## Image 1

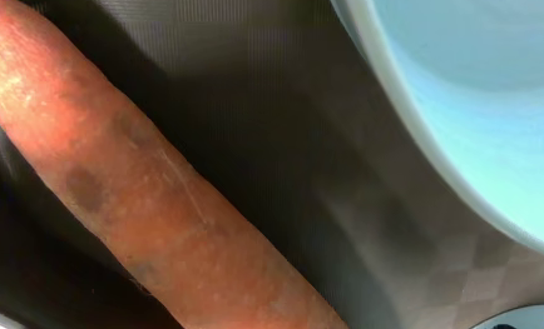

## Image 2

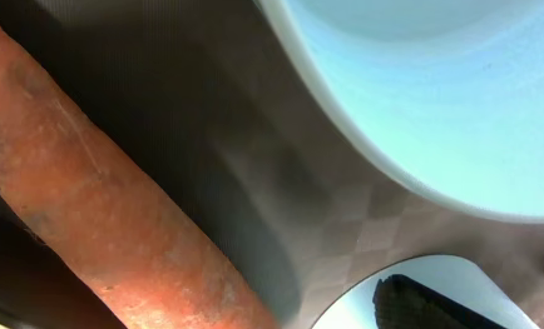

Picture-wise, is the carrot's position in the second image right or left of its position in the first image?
Left.

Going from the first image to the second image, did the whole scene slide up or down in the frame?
Up.

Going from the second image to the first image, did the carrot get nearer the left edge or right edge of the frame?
Right edge.

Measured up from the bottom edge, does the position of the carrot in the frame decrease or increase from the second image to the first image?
Decrease.

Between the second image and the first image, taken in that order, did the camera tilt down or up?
Up.

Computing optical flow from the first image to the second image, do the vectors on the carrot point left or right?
Left.

